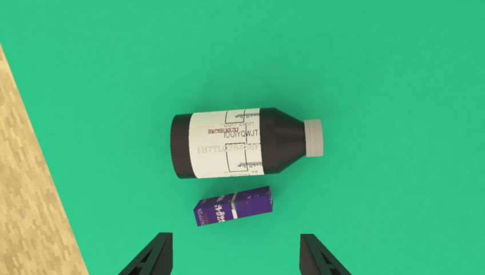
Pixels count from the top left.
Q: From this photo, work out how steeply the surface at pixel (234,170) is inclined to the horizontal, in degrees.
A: 45
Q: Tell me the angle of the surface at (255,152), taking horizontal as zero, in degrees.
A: 9
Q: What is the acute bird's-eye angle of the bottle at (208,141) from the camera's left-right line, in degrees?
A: 5
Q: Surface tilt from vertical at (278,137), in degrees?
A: 57
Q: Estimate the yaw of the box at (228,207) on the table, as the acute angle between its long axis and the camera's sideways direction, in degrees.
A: 14
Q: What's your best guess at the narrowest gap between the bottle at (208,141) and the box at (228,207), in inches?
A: 0.7
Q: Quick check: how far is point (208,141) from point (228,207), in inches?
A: 2.6
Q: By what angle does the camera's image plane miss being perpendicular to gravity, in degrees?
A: 10
